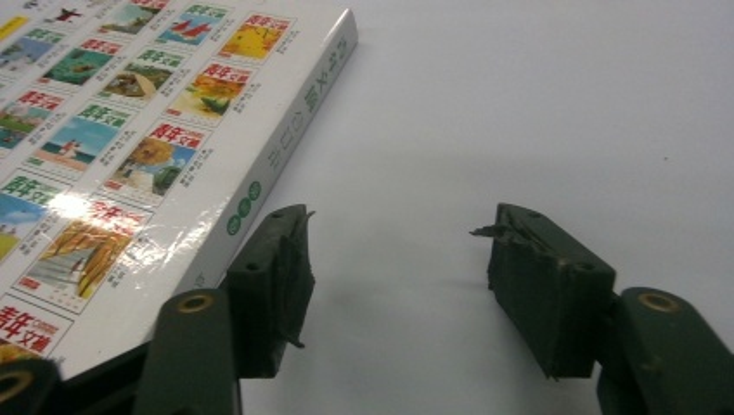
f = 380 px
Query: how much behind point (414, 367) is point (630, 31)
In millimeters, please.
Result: 56 millimetres
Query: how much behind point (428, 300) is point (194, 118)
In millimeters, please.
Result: 34 millimetres
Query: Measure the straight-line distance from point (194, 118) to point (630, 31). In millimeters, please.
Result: 178 millimetres
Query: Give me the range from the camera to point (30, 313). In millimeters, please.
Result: 108 millimetres
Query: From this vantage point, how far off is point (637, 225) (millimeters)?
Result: 107 millimetres
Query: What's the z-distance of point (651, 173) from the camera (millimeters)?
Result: 115 millimetres
